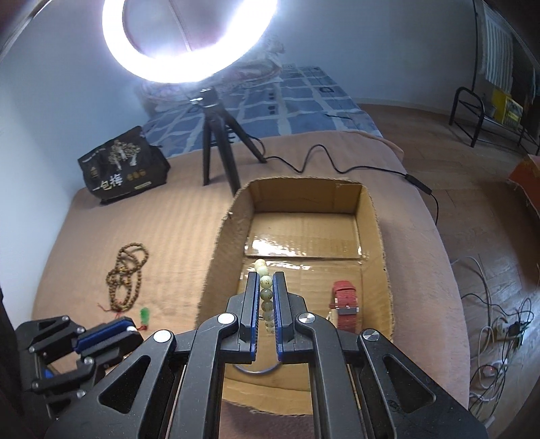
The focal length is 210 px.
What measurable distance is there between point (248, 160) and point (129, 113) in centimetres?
86.2

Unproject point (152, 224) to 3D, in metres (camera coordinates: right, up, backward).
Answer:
(-0.225, 0.000, -0.366)

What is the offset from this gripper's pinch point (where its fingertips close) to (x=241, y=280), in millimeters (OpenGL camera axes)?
(-33, -36, -131)

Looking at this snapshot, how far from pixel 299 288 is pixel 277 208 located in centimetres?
12.6

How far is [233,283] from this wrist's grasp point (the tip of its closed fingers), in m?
0.128

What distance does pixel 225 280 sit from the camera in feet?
0.763

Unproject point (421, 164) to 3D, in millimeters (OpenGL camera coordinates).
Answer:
(780, 299, -796)

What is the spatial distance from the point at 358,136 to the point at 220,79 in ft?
2.557

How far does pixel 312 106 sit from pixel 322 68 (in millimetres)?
928

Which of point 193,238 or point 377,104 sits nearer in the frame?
point 193,238

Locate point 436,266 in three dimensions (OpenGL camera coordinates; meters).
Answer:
(0.248, -0.061, -0.223)

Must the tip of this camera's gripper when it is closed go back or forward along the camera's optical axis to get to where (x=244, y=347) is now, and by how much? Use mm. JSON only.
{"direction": "back", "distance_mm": 63}

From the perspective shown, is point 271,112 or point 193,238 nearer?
point 193,238

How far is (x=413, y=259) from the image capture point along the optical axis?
0.778 ft

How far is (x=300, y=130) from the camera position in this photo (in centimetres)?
49.7

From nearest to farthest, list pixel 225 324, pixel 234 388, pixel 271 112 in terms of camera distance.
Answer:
pixel 225 324
pixel 234 388
pixel 271 112

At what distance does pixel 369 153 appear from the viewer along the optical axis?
1.264 ft

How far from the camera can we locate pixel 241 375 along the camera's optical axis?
0.601 ft

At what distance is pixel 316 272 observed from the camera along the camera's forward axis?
0.247 metres

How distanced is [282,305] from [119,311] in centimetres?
31.8

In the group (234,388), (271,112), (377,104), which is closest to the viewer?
(234,388)

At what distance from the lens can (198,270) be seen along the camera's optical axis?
0.285 metres

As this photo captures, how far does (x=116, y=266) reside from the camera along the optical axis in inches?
11.89

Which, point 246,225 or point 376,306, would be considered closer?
point 376,306

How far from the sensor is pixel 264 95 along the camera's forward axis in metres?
0.749

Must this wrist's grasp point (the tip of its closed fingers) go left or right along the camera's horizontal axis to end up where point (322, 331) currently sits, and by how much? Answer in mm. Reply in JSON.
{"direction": "right", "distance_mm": 21}

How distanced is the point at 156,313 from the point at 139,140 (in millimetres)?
350
